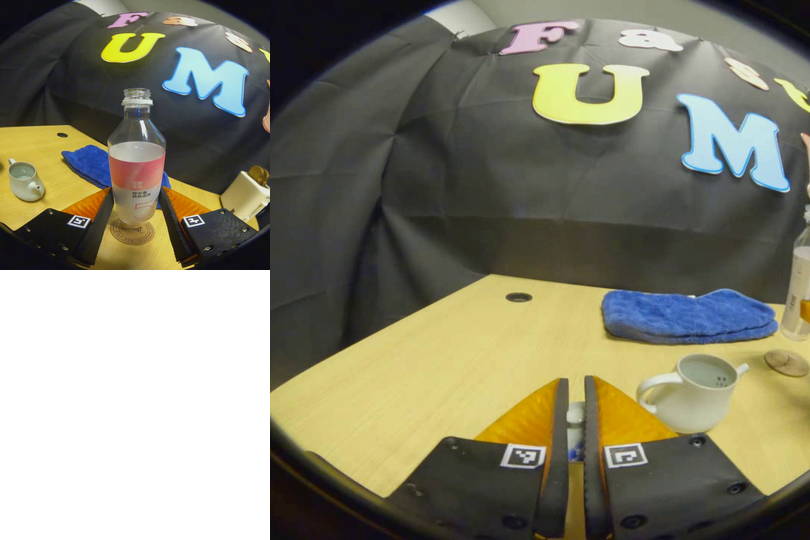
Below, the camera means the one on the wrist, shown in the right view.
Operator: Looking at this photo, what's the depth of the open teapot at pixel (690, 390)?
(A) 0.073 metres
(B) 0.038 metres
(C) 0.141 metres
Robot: C
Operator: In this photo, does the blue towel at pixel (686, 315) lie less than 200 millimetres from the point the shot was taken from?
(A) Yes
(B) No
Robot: B
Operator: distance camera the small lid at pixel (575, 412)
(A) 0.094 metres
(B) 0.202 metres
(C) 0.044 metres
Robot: A
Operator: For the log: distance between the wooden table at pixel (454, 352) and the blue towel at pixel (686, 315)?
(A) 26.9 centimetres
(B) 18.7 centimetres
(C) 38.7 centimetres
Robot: C
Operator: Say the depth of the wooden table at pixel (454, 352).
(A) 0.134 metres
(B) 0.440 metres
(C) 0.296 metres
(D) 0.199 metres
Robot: C
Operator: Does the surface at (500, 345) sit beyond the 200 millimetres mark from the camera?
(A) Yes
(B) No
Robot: A
